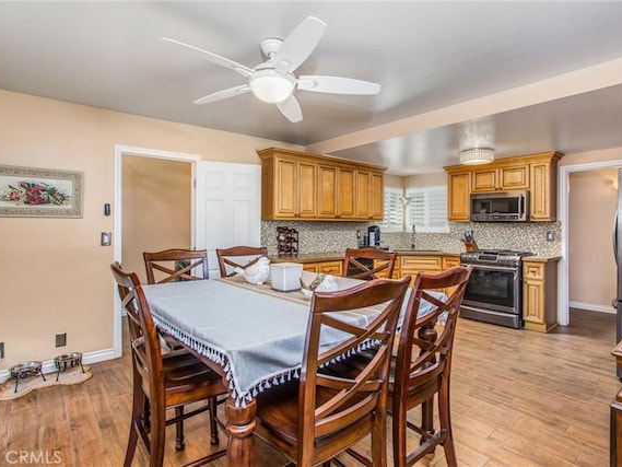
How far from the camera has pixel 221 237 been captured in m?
3.91

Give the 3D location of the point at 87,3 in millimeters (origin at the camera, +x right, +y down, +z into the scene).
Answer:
(-1125, -1158, 1740)

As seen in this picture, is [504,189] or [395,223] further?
[395,223]

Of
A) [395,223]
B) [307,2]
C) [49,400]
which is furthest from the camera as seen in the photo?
[395,223]

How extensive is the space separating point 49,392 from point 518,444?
3.26 metres

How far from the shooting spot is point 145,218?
506 cm

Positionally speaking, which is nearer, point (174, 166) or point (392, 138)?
point (392, 138)

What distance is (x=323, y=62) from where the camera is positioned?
2362mm

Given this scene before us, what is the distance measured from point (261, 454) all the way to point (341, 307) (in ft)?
4.57

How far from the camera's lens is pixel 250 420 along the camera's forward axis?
114 centimetres

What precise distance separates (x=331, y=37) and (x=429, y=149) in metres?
2.54

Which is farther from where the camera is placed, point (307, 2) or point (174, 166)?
point (174, 166)

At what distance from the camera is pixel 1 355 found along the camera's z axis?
2.79 meters

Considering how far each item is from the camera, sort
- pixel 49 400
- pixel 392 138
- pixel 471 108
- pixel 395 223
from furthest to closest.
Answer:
pixel 395 223 → pixel 392 138 → pixel 471 108 → pixel 49 400

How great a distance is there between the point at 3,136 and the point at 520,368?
4829 mm

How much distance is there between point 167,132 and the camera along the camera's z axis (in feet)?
11.9

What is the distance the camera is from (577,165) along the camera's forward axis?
456cm

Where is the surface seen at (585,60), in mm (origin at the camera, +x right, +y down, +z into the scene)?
(1790, -1127, 2331)

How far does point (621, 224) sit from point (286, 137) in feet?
11.1

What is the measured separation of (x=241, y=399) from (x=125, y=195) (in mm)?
4501

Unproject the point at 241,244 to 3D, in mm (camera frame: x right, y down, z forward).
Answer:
(-820, 128, 4075)

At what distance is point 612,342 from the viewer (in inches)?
153

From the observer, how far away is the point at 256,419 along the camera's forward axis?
1.31m
